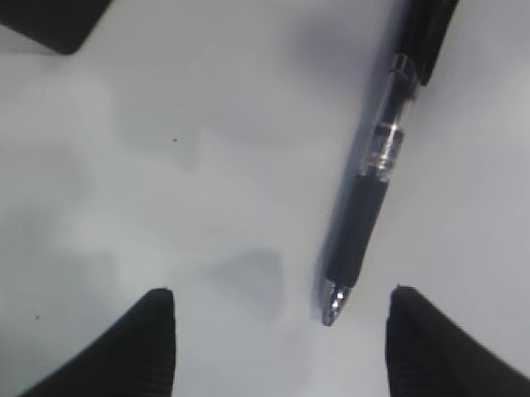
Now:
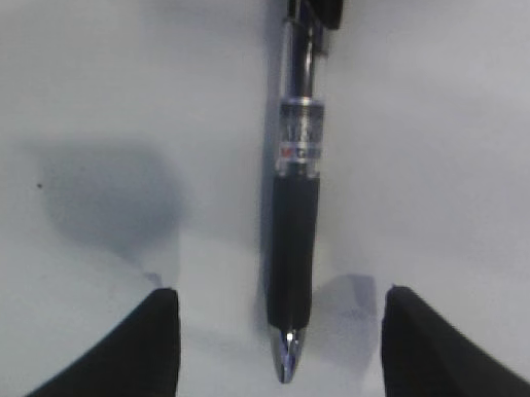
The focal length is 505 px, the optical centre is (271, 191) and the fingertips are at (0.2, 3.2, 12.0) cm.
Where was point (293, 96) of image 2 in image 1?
[386, 121]
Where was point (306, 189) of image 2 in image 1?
[377, 188]
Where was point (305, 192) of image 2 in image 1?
[376, 190]
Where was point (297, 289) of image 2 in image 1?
[354, 256]
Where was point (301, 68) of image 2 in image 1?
[396, 104]
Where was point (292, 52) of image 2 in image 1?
[392, 92]
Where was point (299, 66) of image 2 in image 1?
[395, 102]
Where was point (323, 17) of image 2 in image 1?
[419, 74]
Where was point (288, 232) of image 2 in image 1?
[358, 214]
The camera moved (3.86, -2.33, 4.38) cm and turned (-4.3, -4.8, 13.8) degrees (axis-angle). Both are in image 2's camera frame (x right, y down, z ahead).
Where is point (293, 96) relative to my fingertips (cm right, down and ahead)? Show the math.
Same point in image 1: (386, 121)
Lens distortion: small
With the camera's turn undone = (386, 121) rotated by (4.3, 4.8, -13.8) degrees = (408, 49)
Disparity in x = 408 - 293 = 115 px
Pixels from centre = 408 - 271 = 137 px
Depth = (focal length * move right - pixels from centre * move ahead) / disparity = (505 * 3.86 - 137 * 4.38) / 115 = (1949.3 - 600.06) / 115 = 1349.24 / 115 = 11.7 cm
Right of the camera = (x - centre x) * depth / focal length = (293 - 271) * 11.7 / 505 = 0.5 cm
Down from the camera = (y - centre y) * depth / focal length = (96 - 191) * 11.7 / 505 = -2.2 cm
Offset = (right, down, depth) - fingertips = (0.5, -2.2, 11.7) - (0.2, 3.2, 12.0) = (0.3, -5.4, -0.3) cm
Would the fingertips close on that exact spot? no
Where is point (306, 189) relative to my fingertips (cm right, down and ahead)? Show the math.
Same point in image 1: (377, 188)
Lens distortion: small
With the camera's turn undone = (377, 188) rotated by (4.3, 4.8, -13.8) degrees = (414, 119)
Disparity in x = 414 - 306 = 108 px
Pixels from centre = 414 - 271 = 143 px
Depth = (focal length * move right - pixels from centre * move ahead) / disparity = (505 * 3.86 - 143 * 4.38) / 108 = (1949.3 - 626.34) / 108 = 1322.96 / 108 = 12.2 cm
Right of the camera = (x - centre x) * depth / focal length = (306 - 271) * 12.2 / 505 = 0.8 cm
Down from the camera = (y - centre y) * depth / focal length = (189 - 191) * 12.2 / 505 = 0.0 cm
Offset = (right, down, depth) - fingertips = (0.8, 0.0, 12.2) - (0.2, 3.2, 12.0) = (0.6, -3.2, 0.2) cm
Would the fingertips close on that exact spot? no
